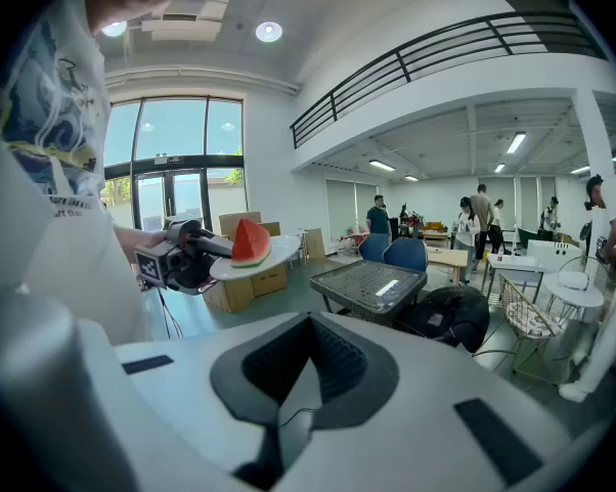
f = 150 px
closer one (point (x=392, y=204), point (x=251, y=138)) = Point (x=251, y=138)
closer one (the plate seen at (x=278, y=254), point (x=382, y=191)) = The plate seen at (x=278, y=254)
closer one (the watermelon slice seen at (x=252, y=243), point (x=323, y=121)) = The watermelon slice seen at (x=252, y=243)
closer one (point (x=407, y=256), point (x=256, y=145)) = Point (x=407, y=256)
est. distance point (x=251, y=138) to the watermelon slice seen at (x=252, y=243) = 410cm
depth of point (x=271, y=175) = 357cm
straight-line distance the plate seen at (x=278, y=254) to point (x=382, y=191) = 728cm
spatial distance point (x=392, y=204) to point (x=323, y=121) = 510cm
